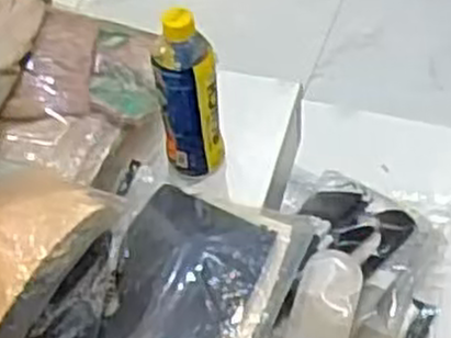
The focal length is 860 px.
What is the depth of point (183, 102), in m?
0.867
